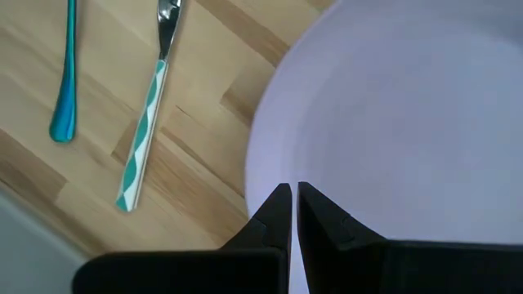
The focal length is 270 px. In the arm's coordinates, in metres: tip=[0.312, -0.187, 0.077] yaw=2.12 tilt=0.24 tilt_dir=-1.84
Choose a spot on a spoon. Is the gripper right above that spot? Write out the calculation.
Spoon: at (167, 24)
Where the gripper would land: (300, 156)
Gap right in the image ≈ -0.091 m
Gap up in the image ≈ 0.089 m
Image right, in the arm's axes = (cos(yaw), sin(yaw)) = (cos(2.12), sin(2.12)) = (-0.522, 0.853)
Image up, in the arm's axes = (-sin(yaw), cos(yaw)) = (-0.853, -0.522)
Move = gap right × image right + gap up × image up = -0.091 × (-0.522, 0.853) + 0.089 × (-0.853, -0.522) = (-0.028, -0.124) m
New position = tip + move = (0.312, -0.187) + (-0.028, -0.124) = (0.284, -0.311) m
Length of the move = √((-0.028)² + (-0.124)²) = 0.127 m
Lined up (within 0.02 m)? 0.127 ≥ 0.02, so no
